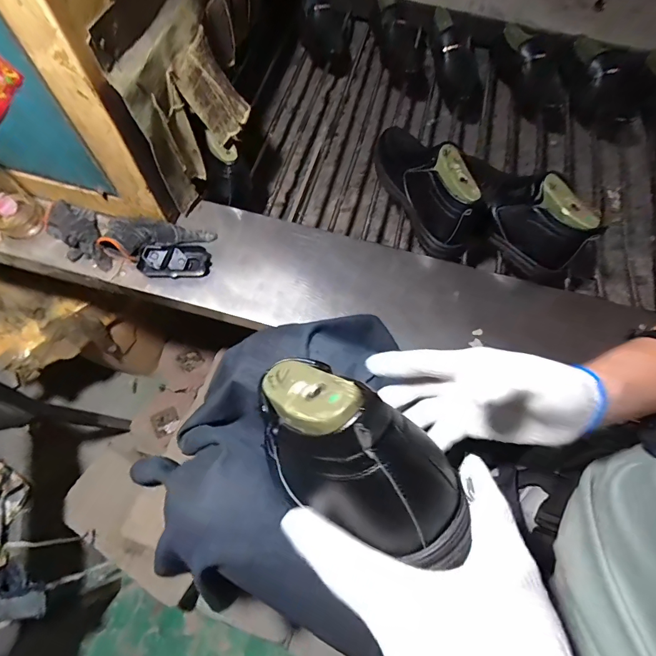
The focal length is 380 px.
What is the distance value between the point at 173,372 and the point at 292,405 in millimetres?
1122

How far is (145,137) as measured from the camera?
0.529 metres

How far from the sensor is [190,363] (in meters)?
1.275

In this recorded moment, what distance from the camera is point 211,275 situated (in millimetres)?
658

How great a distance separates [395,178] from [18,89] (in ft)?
1.886

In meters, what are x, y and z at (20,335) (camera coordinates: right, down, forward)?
(-0.705, 0.016, 0.873)

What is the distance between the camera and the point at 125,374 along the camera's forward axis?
1272 mm

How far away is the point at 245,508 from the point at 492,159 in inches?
39.16

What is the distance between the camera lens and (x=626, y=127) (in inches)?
37.33

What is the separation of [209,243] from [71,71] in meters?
0.296

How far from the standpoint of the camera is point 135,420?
1176mm

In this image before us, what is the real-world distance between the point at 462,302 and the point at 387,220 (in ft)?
1.192

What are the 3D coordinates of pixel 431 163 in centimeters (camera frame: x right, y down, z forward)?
(17.4, -27.7, 64.1)

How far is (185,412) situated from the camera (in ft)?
3.850

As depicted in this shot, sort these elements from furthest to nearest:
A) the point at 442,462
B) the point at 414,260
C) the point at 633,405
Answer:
the point at 414,260, the point at 633,405, the point at 442,462

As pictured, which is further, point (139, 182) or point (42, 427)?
point (42, 427)

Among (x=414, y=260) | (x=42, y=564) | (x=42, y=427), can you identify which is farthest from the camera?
(x=42, y=564)

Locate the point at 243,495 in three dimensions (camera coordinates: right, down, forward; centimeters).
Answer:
(-8.7, 17.2, 39.3)

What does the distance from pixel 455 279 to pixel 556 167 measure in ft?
2.129

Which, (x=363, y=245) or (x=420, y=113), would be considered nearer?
(x=363, y=245)

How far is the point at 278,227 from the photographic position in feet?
2.341

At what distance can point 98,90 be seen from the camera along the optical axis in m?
0.449
